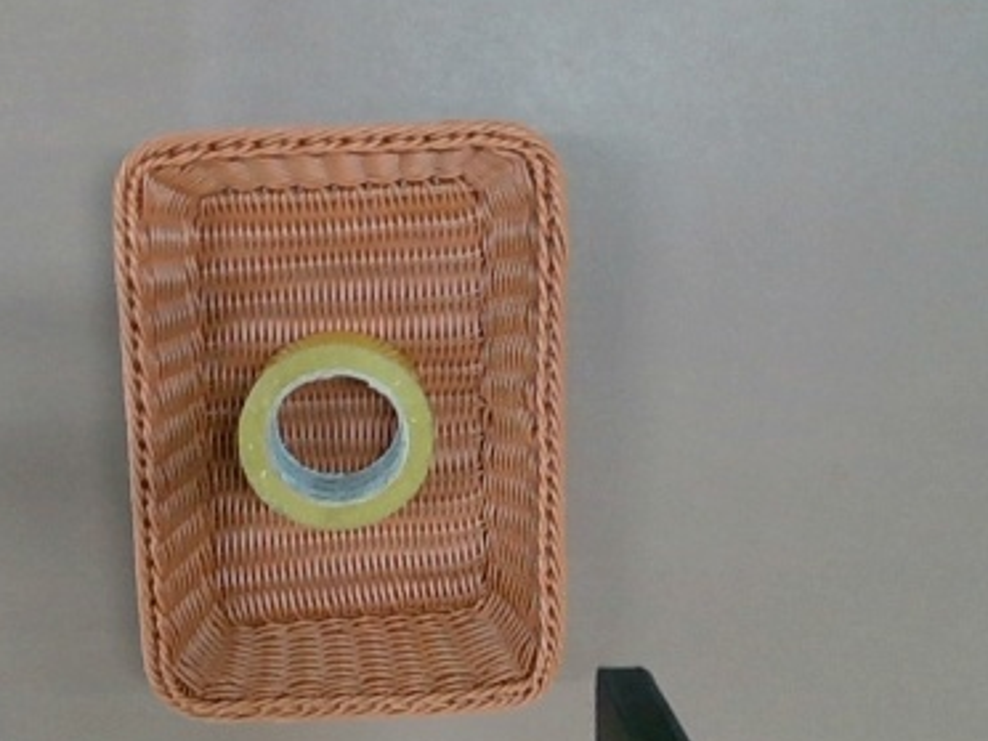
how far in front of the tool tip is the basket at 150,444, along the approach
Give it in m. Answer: approx. 0.415 metres
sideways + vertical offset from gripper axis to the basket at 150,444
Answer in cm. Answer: left: 10.5 centimetres, down: 6.2 centimetres
